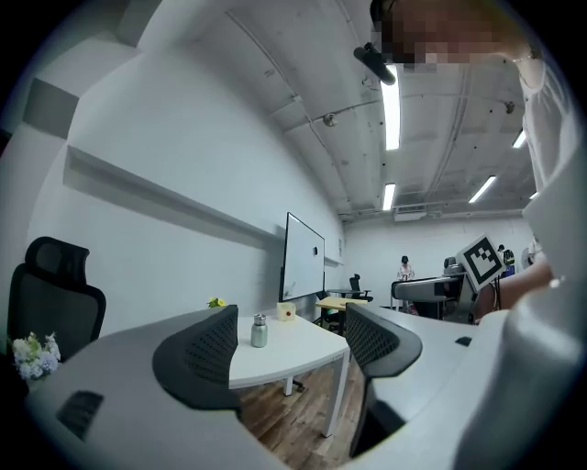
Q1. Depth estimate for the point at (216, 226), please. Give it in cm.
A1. 104.8 centimeters or so.

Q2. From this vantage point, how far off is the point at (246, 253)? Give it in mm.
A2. It's roughly 1301 millimeters from the lens.

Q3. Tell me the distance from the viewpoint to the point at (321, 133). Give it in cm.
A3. It's about 206.2 centimeters away.

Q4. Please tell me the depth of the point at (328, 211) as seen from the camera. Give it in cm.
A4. 347.8 centimeters.

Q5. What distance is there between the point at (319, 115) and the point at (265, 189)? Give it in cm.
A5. About 142.5 centimeters apart.

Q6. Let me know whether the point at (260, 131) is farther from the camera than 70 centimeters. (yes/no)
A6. Yes

